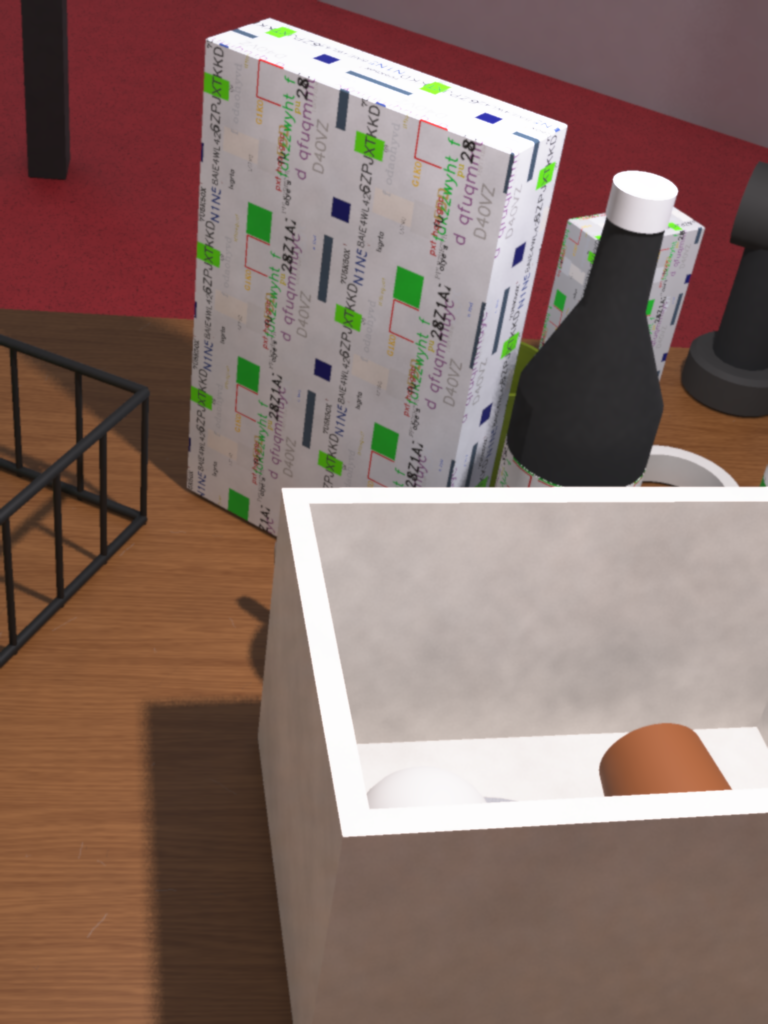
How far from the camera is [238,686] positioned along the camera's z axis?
2.467ft

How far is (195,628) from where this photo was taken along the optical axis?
78.5 cm

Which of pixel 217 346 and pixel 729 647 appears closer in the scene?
pixel 729 647

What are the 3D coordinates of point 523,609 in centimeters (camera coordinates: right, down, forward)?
(7.1, 5.0, 67.7)

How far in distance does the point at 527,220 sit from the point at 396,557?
18.8 cm

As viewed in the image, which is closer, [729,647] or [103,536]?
[729,647]

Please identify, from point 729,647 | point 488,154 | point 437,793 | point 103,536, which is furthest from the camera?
point 103,536

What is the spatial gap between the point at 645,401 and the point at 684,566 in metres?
0.087

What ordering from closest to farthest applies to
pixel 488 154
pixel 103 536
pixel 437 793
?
pixel 437 793 → pixel 488 154 → pixel 103 536

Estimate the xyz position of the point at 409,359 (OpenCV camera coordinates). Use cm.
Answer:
(1.4, -8.3, 72.5)

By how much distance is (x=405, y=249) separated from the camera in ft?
2.270

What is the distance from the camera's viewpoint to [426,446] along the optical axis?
0.747 meters

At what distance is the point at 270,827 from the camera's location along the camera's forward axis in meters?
0.668

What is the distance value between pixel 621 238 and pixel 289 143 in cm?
19.3

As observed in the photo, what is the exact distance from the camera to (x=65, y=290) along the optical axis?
2523 mm

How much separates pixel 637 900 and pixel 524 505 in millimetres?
195

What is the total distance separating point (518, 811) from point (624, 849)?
0.154 ft

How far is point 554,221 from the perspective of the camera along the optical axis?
3039 mm

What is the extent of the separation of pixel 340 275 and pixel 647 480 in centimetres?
33.4

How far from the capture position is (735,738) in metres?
0.761

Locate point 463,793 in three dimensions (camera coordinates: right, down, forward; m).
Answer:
(0.035, 0.123, 0.577)

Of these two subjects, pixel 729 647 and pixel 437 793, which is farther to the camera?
pixel 729 647

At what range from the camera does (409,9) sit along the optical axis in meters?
3.938
